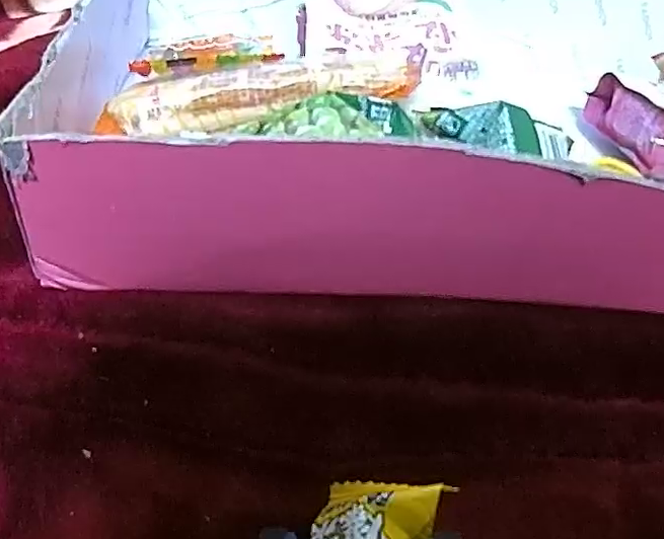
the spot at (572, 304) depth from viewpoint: 17 cm
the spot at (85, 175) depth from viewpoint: 13 cm
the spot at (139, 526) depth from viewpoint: 12 cm
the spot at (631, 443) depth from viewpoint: 15 cm
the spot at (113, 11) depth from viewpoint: 21 cm
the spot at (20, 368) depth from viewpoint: 14 cm
